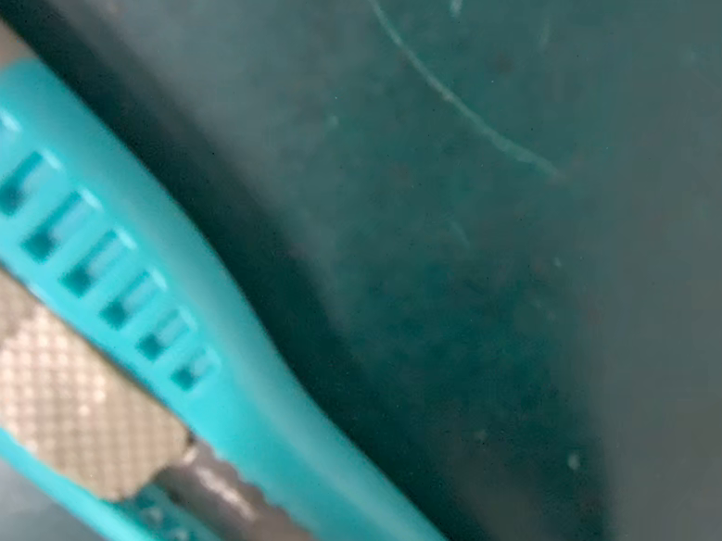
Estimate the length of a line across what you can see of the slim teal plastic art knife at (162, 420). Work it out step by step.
Actual span ≈ 3.2 cm
Edges: (71, 512), (259, 324)
Span in pixels = √((259 − 71)² + (512 − 324)²) = 266 px
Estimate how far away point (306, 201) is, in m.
0.08
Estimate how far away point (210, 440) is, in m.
0.07
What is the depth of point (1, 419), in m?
0.07
